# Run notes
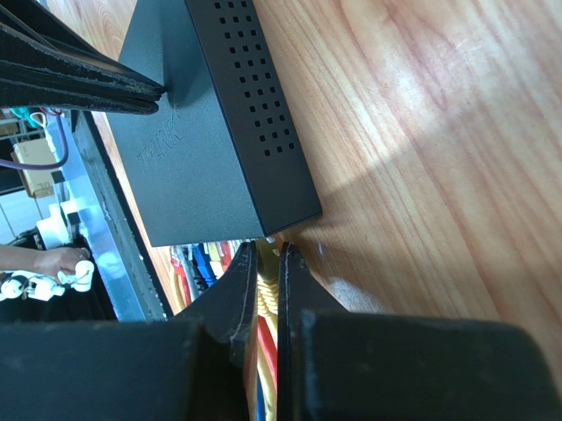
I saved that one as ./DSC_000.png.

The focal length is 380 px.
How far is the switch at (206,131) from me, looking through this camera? About 13.3cm
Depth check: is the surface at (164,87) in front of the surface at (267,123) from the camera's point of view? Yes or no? No
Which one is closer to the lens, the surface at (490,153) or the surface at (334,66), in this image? The surface at (490,153)
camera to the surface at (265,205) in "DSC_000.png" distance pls About 12.3cm
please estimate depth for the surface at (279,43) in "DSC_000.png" About 12.4cm
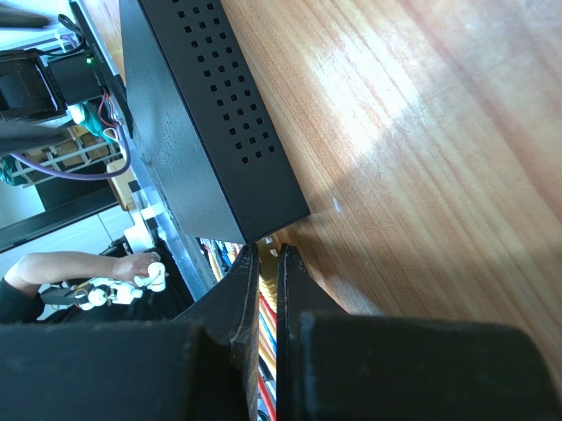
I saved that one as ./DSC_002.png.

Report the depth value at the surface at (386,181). About 8.7cm
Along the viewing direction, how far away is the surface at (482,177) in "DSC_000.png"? About 8.4cm
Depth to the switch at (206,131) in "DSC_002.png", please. About 12.0cm
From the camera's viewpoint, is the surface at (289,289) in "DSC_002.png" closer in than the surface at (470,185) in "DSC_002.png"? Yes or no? No
